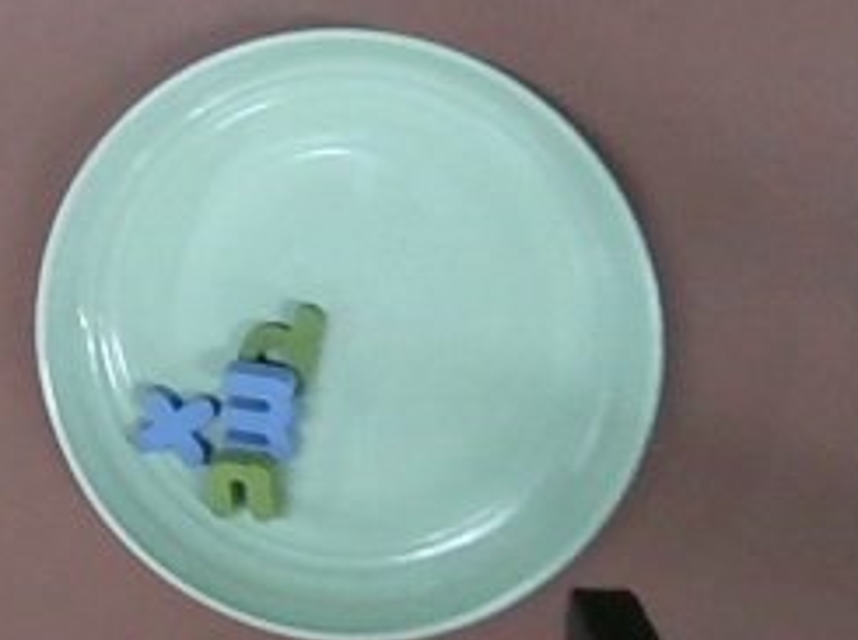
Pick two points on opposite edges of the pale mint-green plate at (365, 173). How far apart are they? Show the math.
True span ≈ 19.8 cm
Edge pixels: (40, 337), (660, 337)
Span in the image = 660 − 40 = 620 px
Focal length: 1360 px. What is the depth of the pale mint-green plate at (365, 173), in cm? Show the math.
Depth = focal length × true span / span in the image = 1360 × 19.8 / 620 = 43.4 cm
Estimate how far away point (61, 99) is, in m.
0.466
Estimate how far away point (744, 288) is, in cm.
43.5
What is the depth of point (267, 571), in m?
0.455
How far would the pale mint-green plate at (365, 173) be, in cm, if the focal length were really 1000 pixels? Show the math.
Depth = focal length × true span / span in the image = 1000 × 19.8 / 620 = 31.9 cm
